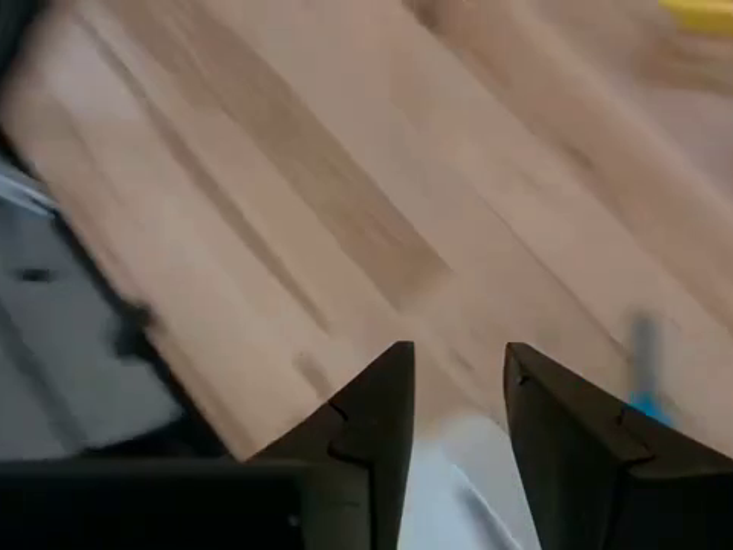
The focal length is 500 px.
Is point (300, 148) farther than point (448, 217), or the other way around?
point (300, 148)

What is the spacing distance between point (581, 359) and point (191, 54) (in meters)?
0.34

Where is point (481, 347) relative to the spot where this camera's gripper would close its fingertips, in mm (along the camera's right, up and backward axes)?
(48, -25, -185)

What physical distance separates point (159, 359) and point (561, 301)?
319 mm

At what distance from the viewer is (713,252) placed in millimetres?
231

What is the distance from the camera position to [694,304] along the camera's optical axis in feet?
0.78

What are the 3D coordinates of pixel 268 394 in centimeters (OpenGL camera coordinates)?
(-7.1, -8.8, -37.1)

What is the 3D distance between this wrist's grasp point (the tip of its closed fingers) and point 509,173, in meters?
0.19

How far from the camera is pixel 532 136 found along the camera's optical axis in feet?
0.88

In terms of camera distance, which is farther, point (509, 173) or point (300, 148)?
point (300, 148)

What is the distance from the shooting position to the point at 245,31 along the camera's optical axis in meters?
0.35

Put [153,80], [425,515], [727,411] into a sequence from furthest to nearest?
[153,80] → [425,515] → [727,411]

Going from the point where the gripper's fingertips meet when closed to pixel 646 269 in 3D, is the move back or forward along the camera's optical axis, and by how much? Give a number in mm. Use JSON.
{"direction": "forward", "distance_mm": 139}

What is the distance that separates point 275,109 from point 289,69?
0.03 metres

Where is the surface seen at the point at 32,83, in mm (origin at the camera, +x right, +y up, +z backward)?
(-286, 165, -454)

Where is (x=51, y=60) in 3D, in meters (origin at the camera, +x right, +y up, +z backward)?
(-0.263, 0.180, -0.440)

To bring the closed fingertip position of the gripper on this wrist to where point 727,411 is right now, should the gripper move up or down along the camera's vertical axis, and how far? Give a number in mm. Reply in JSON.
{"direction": "down", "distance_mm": 51}

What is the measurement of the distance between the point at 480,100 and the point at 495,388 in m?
0.17

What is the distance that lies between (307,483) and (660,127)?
0.27m

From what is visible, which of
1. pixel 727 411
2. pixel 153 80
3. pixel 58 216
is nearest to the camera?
pixel 727 411

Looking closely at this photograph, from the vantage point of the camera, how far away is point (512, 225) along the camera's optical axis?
0.28 meters

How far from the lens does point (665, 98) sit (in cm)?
23.5

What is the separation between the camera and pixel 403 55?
0.30 meters

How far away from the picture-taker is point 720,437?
0.24 m

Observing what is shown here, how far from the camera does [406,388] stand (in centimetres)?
8.5

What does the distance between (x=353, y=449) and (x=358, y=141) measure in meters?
0.28
